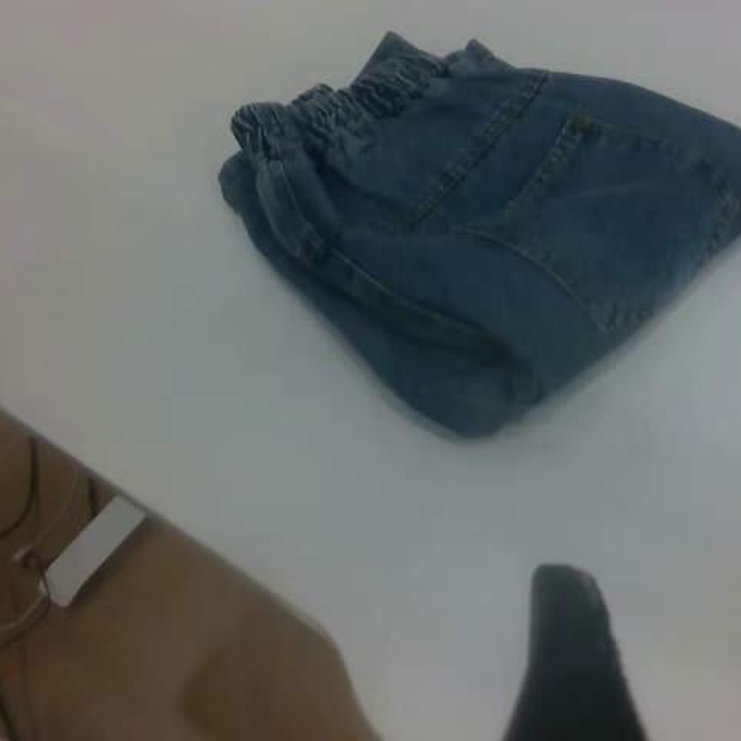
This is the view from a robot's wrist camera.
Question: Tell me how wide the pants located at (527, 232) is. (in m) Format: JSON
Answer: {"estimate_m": 0.219}

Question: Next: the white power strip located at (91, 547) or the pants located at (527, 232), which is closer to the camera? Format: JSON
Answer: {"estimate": "pants"}

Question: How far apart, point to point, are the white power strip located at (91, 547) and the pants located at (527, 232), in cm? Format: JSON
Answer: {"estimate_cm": 120.2}

